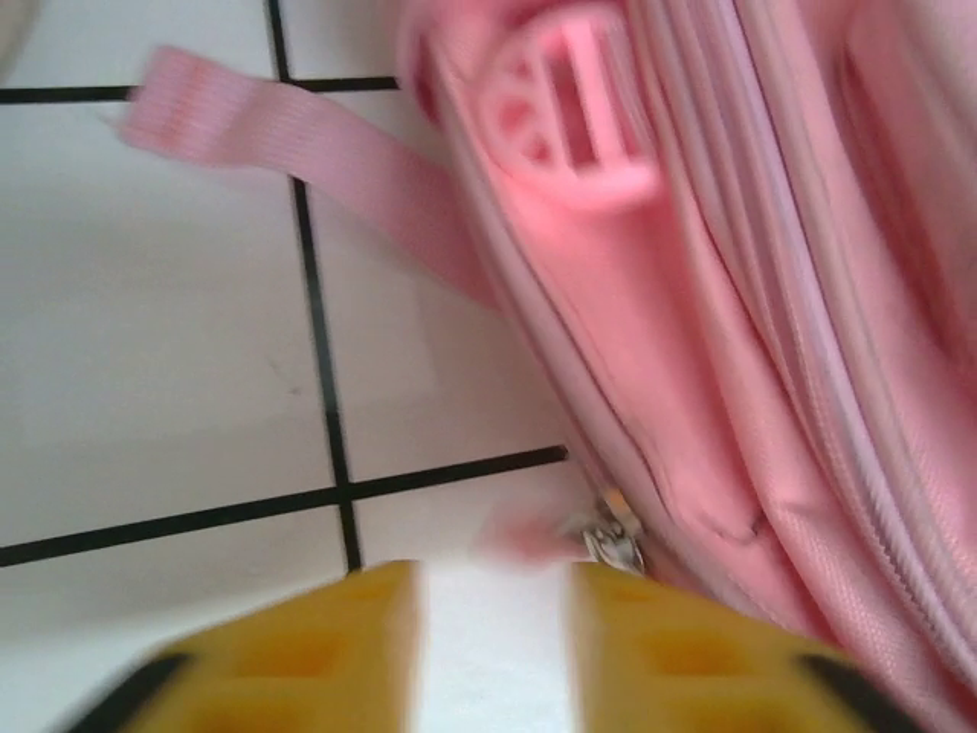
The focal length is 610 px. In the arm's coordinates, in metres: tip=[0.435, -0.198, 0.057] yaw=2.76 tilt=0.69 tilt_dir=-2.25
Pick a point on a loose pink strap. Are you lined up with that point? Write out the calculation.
Loose pink strap: pixel (289, 145)
Spot straight below the gripper: (446, 559)
Gap right in the picture ≈ -0.040 m
Gap up in the picture ≈ 0.096 m
Picture right, in the arm's axes = (cos(yaw), sin(yaw)) = (cos(2.76), sin(2.76)) = (-0.928, 0.372)
Picture up, in the arm's axes = (-sin(yaw), cos(yaw)) = (-0.372, -0.928)
Move = gap right * picture right + gap up * picture up = -0.040 * (-0.928, 0.372) + 0.096 * (-0.372, -0.928) = (0.001, -0.104) m
Target = tip + move = (0.435, -0.198) + (0.001, -0.104) = (0.436, -0.302) m
Length of the move = sqrt(0.001^2 + (-0.104)^2) = 0.104 m
Lined up (within 0.02 m)? 0.104 >= 0.02, so no
